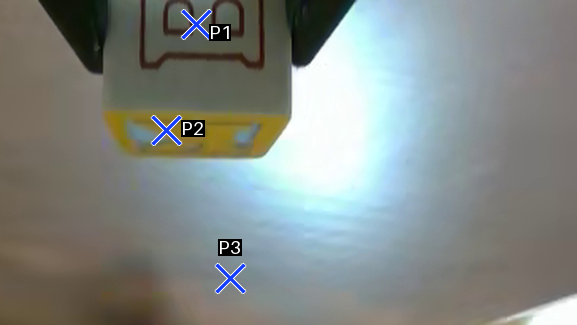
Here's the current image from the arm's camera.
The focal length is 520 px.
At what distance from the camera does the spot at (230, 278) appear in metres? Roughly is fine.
Estimated at 0.16 m.
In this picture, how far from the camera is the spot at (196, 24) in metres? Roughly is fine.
It's roughly 0.08 m from the lens.
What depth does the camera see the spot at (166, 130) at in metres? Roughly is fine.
Roughly 0.08 m from the viewpoint.
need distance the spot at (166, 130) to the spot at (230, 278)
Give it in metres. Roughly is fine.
Roughly 0.09 m in a straight line.
